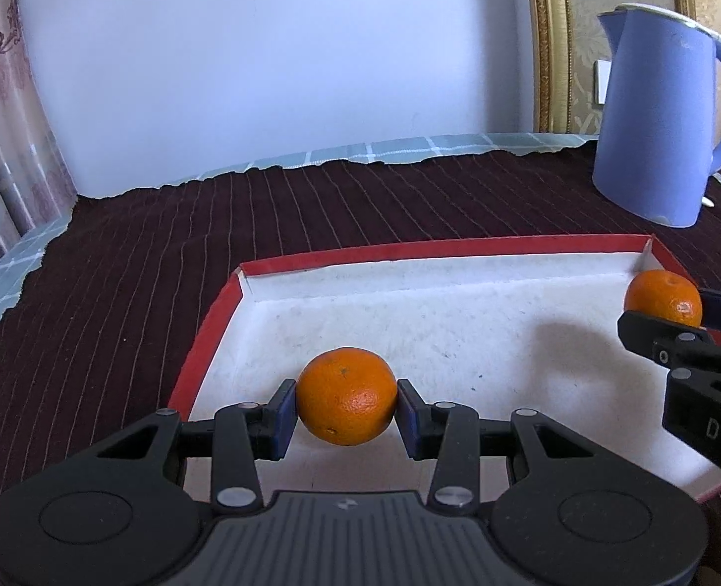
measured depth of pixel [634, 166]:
11.6 inches
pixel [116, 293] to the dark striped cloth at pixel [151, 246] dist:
3.1 inches
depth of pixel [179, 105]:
27.6 inches
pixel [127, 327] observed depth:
10.3 inches
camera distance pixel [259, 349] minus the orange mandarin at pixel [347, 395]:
3.9 inches
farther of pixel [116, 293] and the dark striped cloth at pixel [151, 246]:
the dark striped cloth at pixel [151, 246]
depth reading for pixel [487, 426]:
3.7 inches
